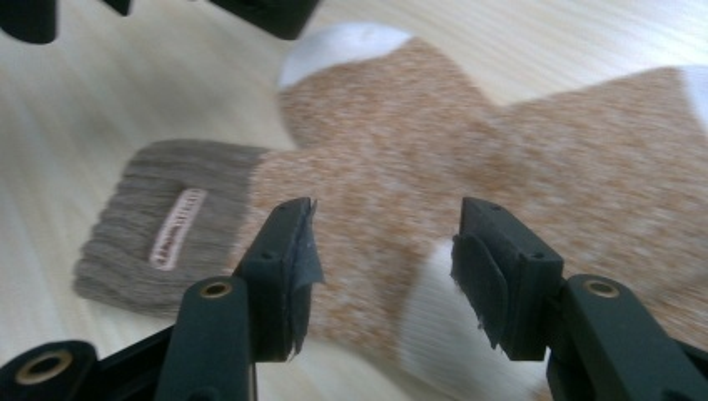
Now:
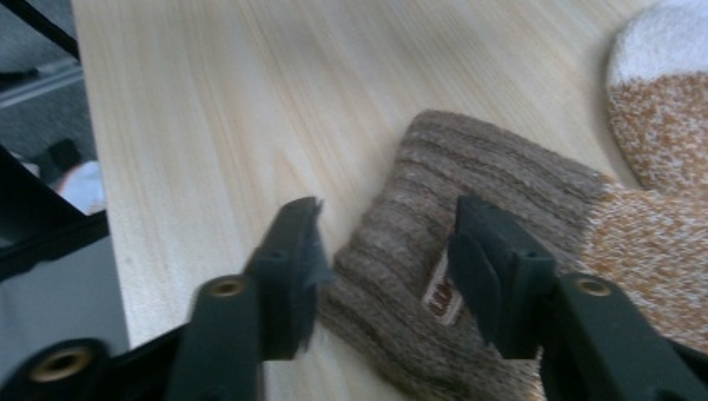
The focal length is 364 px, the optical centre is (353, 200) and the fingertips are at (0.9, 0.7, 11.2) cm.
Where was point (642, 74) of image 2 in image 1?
[290, 82]
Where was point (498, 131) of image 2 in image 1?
[197, 142]
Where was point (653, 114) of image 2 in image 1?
[298, 103]
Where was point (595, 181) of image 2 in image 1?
[254, 154]
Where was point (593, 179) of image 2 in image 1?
[253, 153]
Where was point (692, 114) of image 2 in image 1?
[318, 98]
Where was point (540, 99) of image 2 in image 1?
[247, 114]
